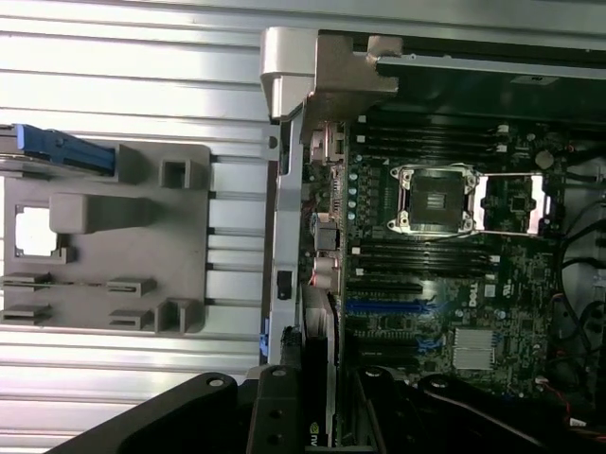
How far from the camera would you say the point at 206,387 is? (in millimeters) 96mm
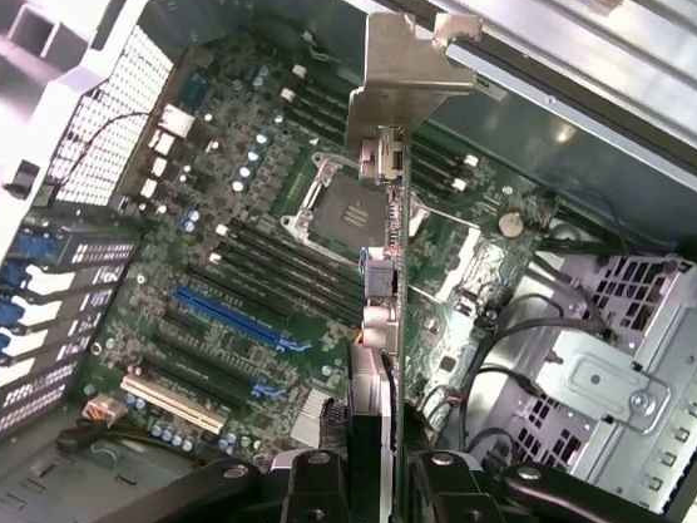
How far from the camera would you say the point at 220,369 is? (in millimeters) 395mm
